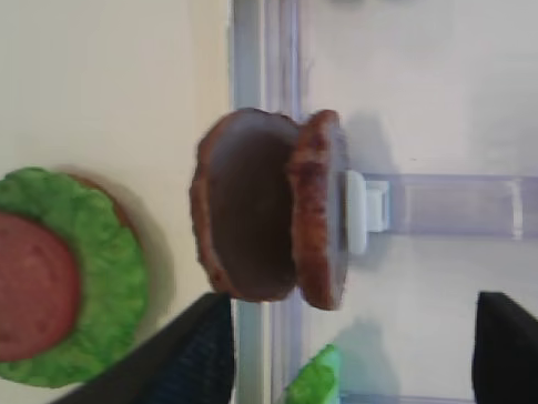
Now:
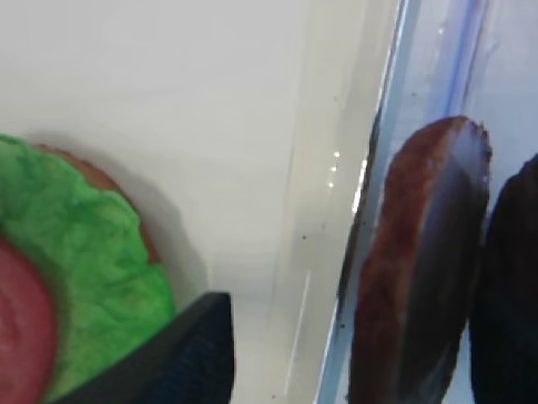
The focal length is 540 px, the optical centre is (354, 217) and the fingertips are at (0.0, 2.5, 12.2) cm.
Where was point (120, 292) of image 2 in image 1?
[109, 247]
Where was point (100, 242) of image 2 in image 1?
[93, 218]
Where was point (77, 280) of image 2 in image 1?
[84, 243]
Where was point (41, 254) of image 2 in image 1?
[63, 231]
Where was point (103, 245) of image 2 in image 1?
[95, 220]
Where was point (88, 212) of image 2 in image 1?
[83, 202]
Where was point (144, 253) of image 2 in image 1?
[117, 221]
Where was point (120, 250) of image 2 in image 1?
[103, 220]
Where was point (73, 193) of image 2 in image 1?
[73, 192]
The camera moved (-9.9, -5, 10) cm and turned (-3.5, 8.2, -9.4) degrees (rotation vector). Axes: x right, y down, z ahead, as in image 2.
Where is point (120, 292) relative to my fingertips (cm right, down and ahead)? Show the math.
In image 1: (109, 247)
Lens distortion: small
Corrected for the turn = (109, 247) rotated by (3.5, -8.2, 9.4) degrees = (10, 165)
Parallax in y = 165 - 292 = -127 px
Pixels from centre = 165 - 217 = -52 px
Depth = (focal length · move down - pixels from centre · move ahead) / parallax = (540 · (-5) - (-52) · 10) / (-127) = (-2700 - (-520)) / (-127) = -2180 / (-127) = 17.2 cm
Right of the camera = (x - centre x) · depth / focal length = (120 - 354) · 17.2 / 540 = -7.5 cm
Down from the camera = (y - centre y) · depth / focal length = (292 - 217) · 17.2 / 540 = 2.4 cm
From the fingertips = (right, down, depth) - fingertips = (-7.5, 2.4, 17.2) - (0.0, 2.5, 12.2) = (-7.5, -0.1, 5.0) cm
Is that point where the fingertips would close? no
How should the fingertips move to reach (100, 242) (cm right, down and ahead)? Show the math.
In image 1: (93, 218)
Lens distortion: small
Corrected for the turn = (93, 218) rotated by (3.5, -8.2, 9.4) degrees = (-5, 130)
Parallax in y = 130 - 242 = -112 px
Pixels from centre = 130 - 217 = -87 px
Depth = (focal length · move down - pixels from centre · move ahead) / parallax = (540 · (-5) - (-87) · 10) / (-112) = (-2700 - (-870)) / (-112) = -1830 / (-112) = 16.3 cm
Right of the camera = (x - centre x) · depth / focal length = (100 - 354) · 16.3 / 540 = -7.7 cm
Down from the camera = (y - centre y) · depth / focal length = (242 - 217) · 16.3 / 540 = 0.8 cm
From the fingertips = (right, down, depth) - fingertips = (-7.7, 0.8, 16.3) - (0.0, 2.5, 12.2) = (-7.7, -1.7, 4.1) cm
Is that point where the fingertips would close? no
